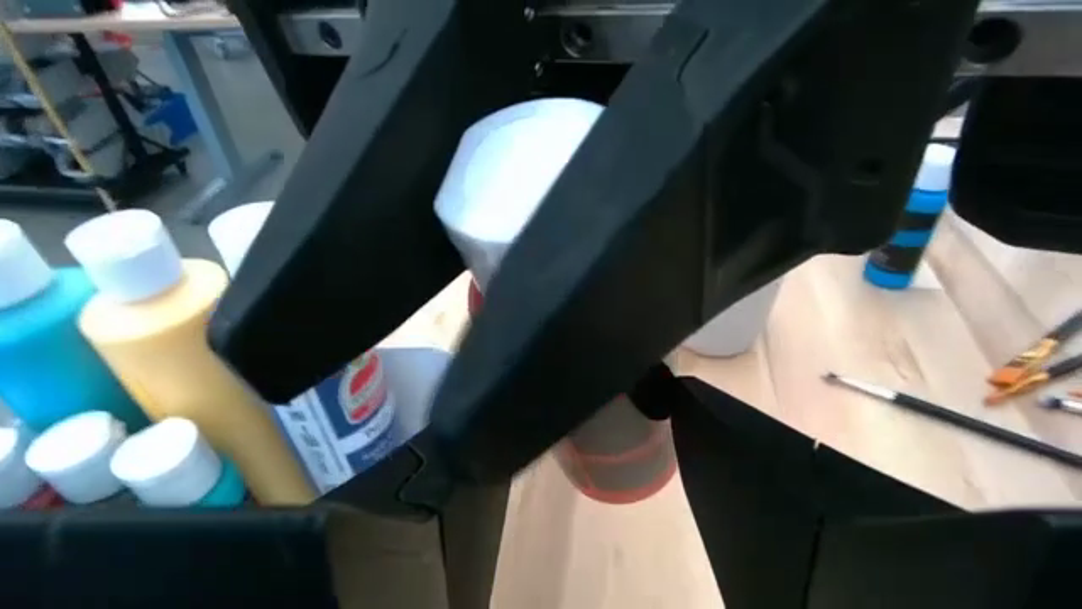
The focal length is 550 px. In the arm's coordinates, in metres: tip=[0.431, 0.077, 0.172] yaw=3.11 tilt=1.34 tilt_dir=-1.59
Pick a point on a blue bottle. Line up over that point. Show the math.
Blue bottle: pixel (58, 383)
Spot straight below the gripper: below the picture
Gap right in the picture ≈ -0.194 m
Gap up in the picture ≈ 0.071 m
Picture right, in the arm's axes = (cos(yaw), sin(yaw)) = (cos(3.11), sin(3.11)) = (-1.000, 0.032)
Picture up, in the arm's axes = (-sin(yaw), cos(yaw)) = (-0.032, -1.000)
Move = gap right · picture right + gap up · picture up = -0.194 · (-1.000, 0.032) + 0.071 · (-0.032, -1.000) = (0.192, -0.077) m
Target = tip + move = (0.431, 0.077) + (0.192, -0.077) = (0.623, 0.000) m
Length of the move = √(0.192² + (-0.077)²) = 0.207 m
Lined up before moving (within 0.02 m)? 0.207 ≥ 0.02, so no
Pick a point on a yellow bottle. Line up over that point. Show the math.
Yellow bottle: pixel (147, 310)
Spot straight below the gripper: below the picture
Gap right in the picture ≈ -0.153 m
Gap up in the picture ≈ 0.077 m
Picture right, in the arm's axes = (cos(yaw), sin(yaw)) = (cos(3.11), sin(3.11)) = (-1.000, 0.032)
Picture up, in the arm's axes = (-sin(yaw), cos(yaw)) = (-0.032, -1.000)
Move = gap right · picture right + gap up · picture up = -0.153 · (-1.000, 0.032) + 0.077 · (-0.032, -1.000) = (0.151, -0.082) m
Target = tip + move = (0.431, 0.077) + (0.151, -0.082) = (0.582, -0.005) m
Length of the move = √(0.151² + (-0.082)²) = 0.172 m
Lined up before moving (within 0.02 m)? 0.172 ≥ 0.02, so no
